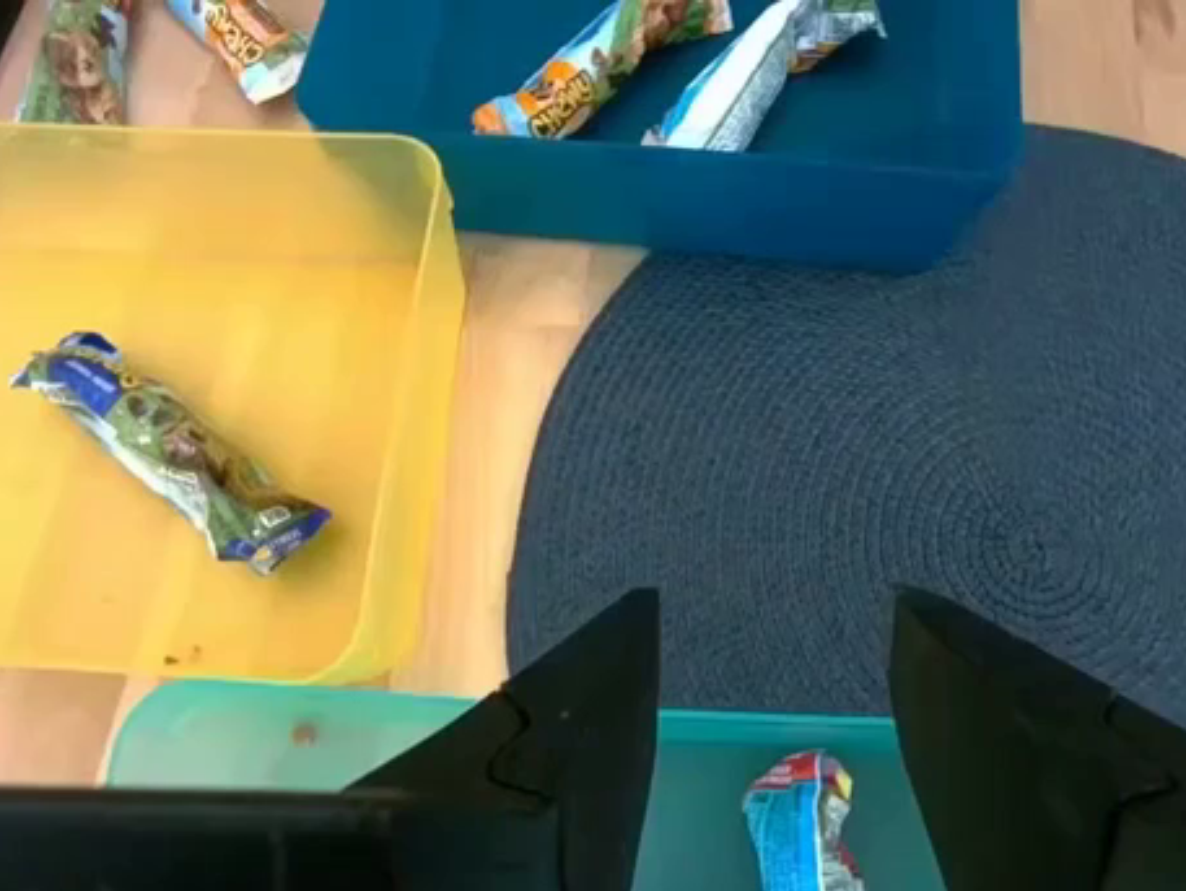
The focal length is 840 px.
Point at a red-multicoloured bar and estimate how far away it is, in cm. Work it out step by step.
Pixel: (798, 837)
Edges: (754, 853), (844, 841)
Apparent size = √((844 - 754)² + (853 - 841)²) = 91 px
Real size ≈ 2.7 cm
Distance from the camera = focal length · real size / apparent size = 840 · 2.7 / 91 = 24.9 cm
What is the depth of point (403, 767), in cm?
6.3
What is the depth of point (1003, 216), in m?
0.35
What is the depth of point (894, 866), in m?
0.27
